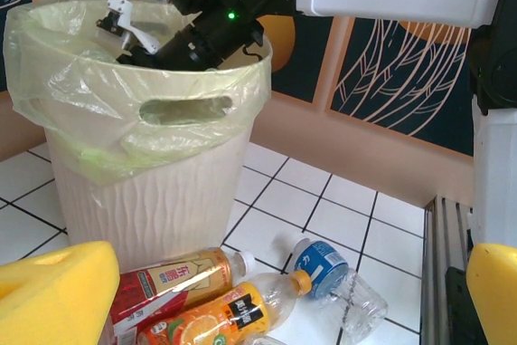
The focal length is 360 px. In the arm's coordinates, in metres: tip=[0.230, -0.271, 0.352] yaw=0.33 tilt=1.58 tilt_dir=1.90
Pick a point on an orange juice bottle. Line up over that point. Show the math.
Orange juice bottle: pixel (259, 304)
Spot straight below the gripper: below the image
Error right in the image ≈ 0.019 m
Error up in the image ≈ 0.201 m
Image right, in the arm's axes = (cos(yaw), sin(yaw)) = (cos(0.33), sin(0.33)) = (0.946, 0.324)
Image up, in the arm's axes = (-sin(yaw), cos(yaw)) = (-0.324, 0.946)
Move = error right × image right + error up × image up = 0.019 × (0.946, 0.324) + 0.201 × (-0.324, 0.946) = (-0.047, 0.196) m
Target = tip + move = (0.230, -0.271) + (-0.047, 0.196) = (0.183, -0.075) m
Length of the move = √((-0.047)² + 0.196²) = 0.202 m
Already lined up (within 0.02 m)? 0.202 ≥ 0.02, so no
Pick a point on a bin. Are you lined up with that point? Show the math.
Bin: pixel (147, 143)
Spot straight below the gripper: below the image
Error right in the image ≈ -0.114 m
Error up in the image ≈ 0.221 m
Image right, in the arm's axes = (cos(yaw), sin(yaw)) = (cos(0.33), sin(0.33)) = (0.946, 0.324)
Image up, in the arm's axes = (-sin(yaw), cos(yaw)) = (-0.324, 0.946)
Move = error right × image right + error up × image up = -0.114 × (0.946, 0.324) + 0.221 × (-0.324, 0.946) = (-0.179, 0.172) m
Target = tip + move = (0.230, -0.271) + (-0.179, 0.172) = (0.051, -0.099) m
Length of the move = √((-0.179)² + 0.172²) = 0.248 m
Lined up (within 0.02 m)? 0.248 ≥ 0.02, so no
